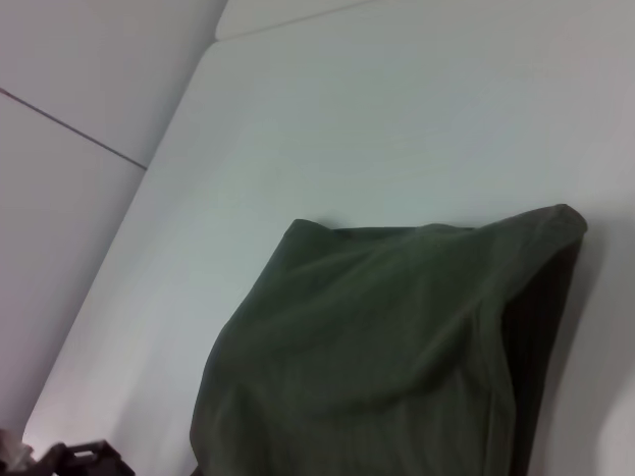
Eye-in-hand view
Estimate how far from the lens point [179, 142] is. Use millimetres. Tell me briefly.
From the viewpoint of this photo, point [179, 142] is 821 mm away.

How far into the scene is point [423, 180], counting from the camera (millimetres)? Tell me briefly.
From the lens, point [423, 180] is about 448 mm away.

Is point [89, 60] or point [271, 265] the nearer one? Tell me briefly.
Measured from the camera, the closer of point [89, 60] and point [271, 265] is point [271, 265].

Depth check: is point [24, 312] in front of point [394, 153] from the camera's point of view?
Nope

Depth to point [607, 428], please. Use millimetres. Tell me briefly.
The distance from the camera to point [607, 428] is 292 mm.

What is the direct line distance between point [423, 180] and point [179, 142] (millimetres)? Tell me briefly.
The 3D distance between point [423, 180] and point [179, 142] comes to 461 mm.

